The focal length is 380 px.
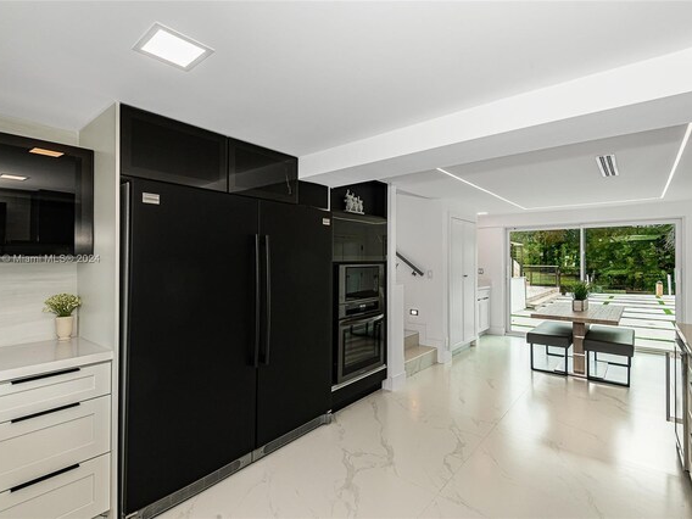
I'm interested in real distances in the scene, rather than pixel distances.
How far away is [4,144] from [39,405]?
1391 mm

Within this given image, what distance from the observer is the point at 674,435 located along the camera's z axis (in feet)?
10.4

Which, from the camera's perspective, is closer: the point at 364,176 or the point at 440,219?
the point at 364,176

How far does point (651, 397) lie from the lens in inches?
160

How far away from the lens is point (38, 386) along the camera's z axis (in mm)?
1824

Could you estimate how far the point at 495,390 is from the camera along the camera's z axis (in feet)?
13.9

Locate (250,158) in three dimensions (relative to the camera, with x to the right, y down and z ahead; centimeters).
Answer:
(-71, -75, 278)

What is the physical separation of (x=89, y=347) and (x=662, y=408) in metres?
4.92

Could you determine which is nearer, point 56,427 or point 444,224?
point 56,427

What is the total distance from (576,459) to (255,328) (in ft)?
8.18

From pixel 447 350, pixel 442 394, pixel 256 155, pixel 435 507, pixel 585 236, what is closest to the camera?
pixel 435 507

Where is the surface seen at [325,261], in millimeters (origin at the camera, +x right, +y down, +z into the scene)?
(-177, 15, 3234)

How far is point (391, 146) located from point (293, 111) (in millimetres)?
732

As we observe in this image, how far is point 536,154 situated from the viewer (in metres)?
3.30

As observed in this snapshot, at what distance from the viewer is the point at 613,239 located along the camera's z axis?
6.30 m

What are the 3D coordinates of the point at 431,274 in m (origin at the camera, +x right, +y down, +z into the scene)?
(1.23, 0.22, 5.46)

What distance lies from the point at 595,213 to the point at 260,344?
6110 millimetres

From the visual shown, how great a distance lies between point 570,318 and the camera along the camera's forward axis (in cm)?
463

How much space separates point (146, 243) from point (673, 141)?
383cm

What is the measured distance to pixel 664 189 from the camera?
4.84m

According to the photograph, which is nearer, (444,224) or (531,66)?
(531,66)

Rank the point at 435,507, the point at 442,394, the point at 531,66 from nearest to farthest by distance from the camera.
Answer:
1. the point at 531,66
2. the point at 435,507
3. the point at 442,394

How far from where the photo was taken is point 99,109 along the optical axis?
85.1 inches
